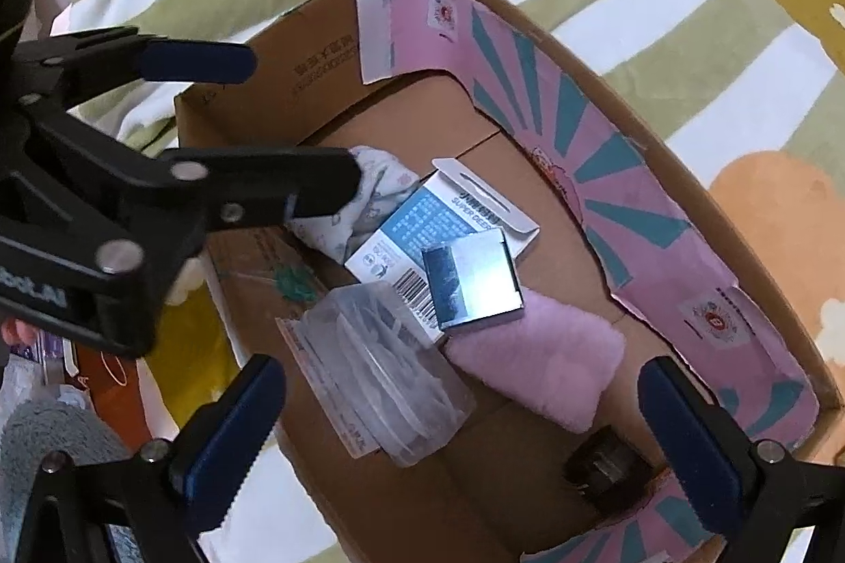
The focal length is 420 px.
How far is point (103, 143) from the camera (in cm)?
6.1
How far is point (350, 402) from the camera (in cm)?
16.1
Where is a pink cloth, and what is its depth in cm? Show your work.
Location: (554, 359)
Edge pixels: (511, 398), (561, 303)
Apparent size = sqrt((561 - 511)^2 + (398 - 303)^2) = 107 px
Real size ≈ 5.0 cm
Distance from the camera = focal length * real size / apparent size = 420 * 5.0 / 107 = 19.6 cm
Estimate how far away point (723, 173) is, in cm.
24.6
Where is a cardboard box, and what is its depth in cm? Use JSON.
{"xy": [441, 529], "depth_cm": 14.2}
